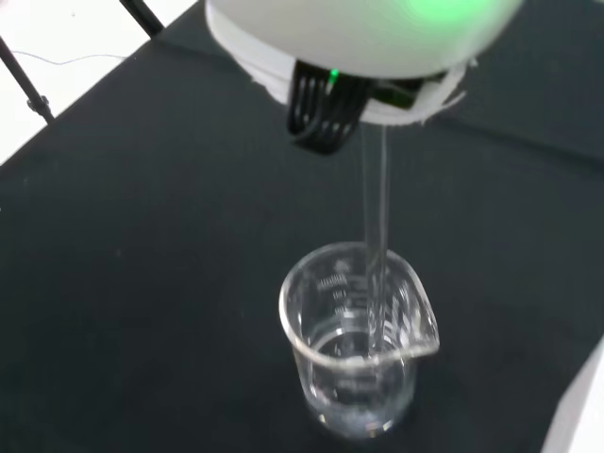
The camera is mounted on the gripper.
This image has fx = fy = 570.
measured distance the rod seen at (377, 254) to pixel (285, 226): 14.3 cm
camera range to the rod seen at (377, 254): 28.5 cm
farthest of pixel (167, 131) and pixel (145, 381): pixel (167, 131)
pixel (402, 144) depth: 46.2 cm
